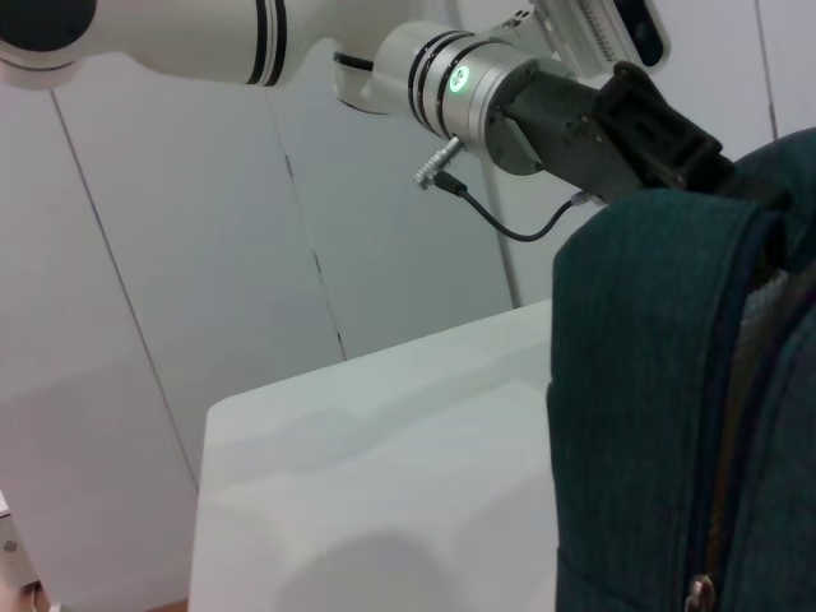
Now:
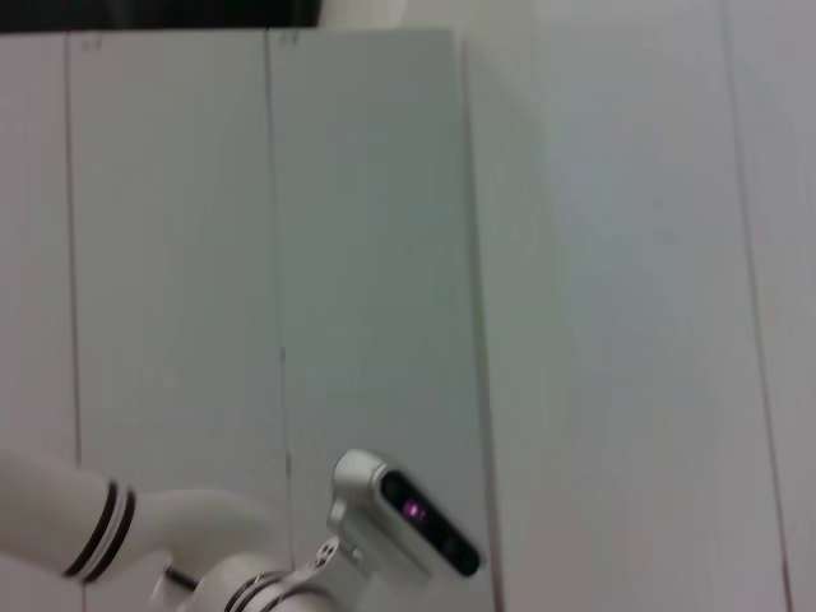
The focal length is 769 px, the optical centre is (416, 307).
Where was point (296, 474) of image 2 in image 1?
[297, 171]
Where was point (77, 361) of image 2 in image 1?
[55, 97]
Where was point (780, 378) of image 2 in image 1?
out of view
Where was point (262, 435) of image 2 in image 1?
[255, 139]
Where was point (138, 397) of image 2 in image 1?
[126, 122]
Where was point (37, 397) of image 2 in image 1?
[28, 139]
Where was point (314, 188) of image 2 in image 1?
out of view
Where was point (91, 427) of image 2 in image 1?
[90, 160]
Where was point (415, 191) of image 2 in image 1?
out of view
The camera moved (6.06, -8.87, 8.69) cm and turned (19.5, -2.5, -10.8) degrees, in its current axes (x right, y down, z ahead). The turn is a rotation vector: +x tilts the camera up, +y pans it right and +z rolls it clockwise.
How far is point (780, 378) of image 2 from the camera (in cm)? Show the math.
Same point in image 1: out of view, so can't triangulate
Depth: about 55.0 cm
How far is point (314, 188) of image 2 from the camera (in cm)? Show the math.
Same point in image 1: out of view, so can't triangulate
Depth: about 137.5 cm
